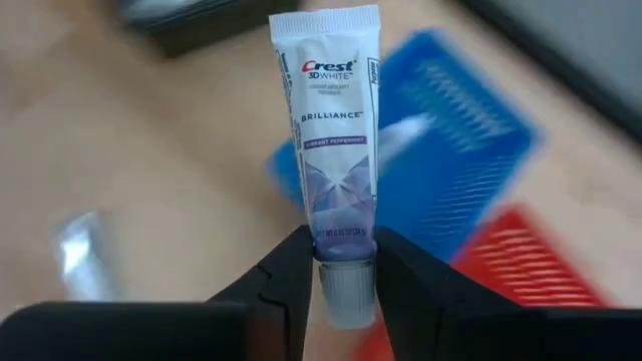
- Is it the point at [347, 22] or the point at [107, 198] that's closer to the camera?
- the point at [347, 22]
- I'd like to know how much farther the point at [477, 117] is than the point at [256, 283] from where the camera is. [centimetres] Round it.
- 18 centimeters
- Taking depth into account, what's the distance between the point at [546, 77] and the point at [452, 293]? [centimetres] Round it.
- 33 centimeters
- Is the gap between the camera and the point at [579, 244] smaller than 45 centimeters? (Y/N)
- Y
